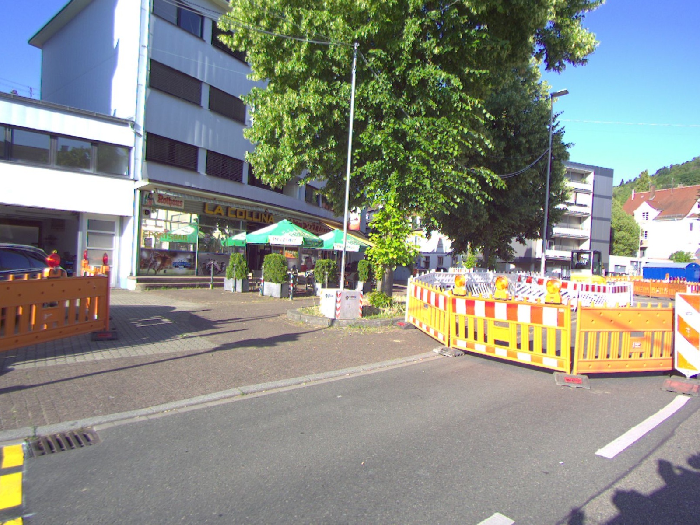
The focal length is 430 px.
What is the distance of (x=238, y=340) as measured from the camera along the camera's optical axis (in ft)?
25.2

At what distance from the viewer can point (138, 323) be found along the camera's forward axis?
28.3ft

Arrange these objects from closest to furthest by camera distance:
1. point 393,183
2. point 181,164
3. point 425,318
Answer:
1. point 425,318
2. point 393,183
3. point 181,164

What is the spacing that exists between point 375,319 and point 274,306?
143 inches

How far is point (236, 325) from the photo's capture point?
355 inches

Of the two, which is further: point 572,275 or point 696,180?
point 696,180

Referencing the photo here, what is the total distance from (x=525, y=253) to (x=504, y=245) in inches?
1250

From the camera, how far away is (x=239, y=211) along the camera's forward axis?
1977cm

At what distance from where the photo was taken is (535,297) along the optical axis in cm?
1649

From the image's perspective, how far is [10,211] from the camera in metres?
18.0

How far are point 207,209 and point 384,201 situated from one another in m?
9.67

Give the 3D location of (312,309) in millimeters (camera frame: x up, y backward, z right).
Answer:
(-1092, -10371, -905)

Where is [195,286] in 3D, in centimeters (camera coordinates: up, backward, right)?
(-91, -1669, -606)

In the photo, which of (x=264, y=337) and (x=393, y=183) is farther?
(x=393, y=183)

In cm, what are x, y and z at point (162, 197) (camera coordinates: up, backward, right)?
(241, -1655, -731)

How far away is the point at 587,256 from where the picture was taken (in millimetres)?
18385

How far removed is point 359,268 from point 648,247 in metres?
71.1

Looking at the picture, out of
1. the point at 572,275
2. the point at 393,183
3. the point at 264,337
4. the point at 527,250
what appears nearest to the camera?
the point at 264,337

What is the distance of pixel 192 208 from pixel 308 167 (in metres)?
8.84

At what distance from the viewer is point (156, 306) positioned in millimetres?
10910

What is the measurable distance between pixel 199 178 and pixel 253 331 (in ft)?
37.6

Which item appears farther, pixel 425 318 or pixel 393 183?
pixel 393 183

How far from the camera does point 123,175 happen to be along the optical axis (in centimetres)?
1546
